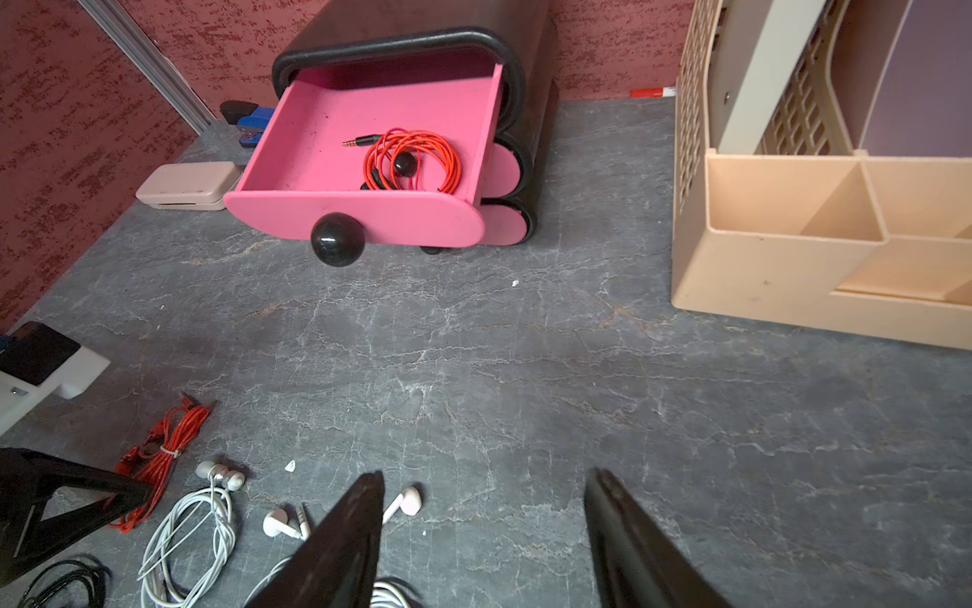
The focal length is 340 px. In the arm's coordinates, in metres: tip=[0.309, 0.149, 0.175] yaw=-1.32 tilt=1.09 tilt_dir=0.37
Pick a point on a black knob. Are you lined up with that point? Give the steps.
Black knob: pixel (339, 231)
Where the gripper would land if lowered vertically: (534, 529)
Gap right in the picture: about -0.087 m
Gap up in the picture: about 0.129 m
Picture right, in the arm's axes = (cos(yaw), sin(yaw)) = (cos(-1.32), sin(-1.32)) = (0.248, -0.969)
Picture up, in the arm's axes = (-sin(yaw), cos(yaw)) = (0.969, 0.248)
Move = gap right * picture right + gap up * picture up = -0.087 * (0.248, -0.969) + 0.129 * (0.969, 0.248) = (0.103, 0.116) m
Target = tip + move = (0.309, 0.149) + (0.103, 0.116) = (0.412, 0.265) m
Length of the move = sqrt(0.103^2 + 0.116^2) = 0.155 m
Lined up (within 0.02 m)? 0.155 >= 0.02, so no
